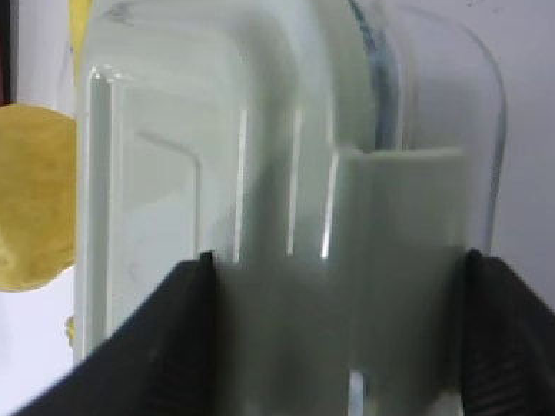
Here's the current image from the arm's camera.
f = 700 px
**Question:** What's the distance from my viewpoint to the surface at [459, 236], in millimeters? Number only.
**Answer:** 102

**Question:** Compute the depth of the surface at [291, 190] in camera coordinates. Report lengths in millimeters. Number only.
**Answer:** 98

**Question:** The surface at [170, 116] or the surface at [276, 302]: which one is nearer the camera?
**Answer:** surface at [276, 302]

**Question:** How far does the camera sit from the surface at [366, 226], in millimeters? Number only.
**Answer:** 92

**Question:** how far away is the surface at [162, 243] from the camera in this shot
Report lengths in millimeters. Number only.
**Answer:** 130

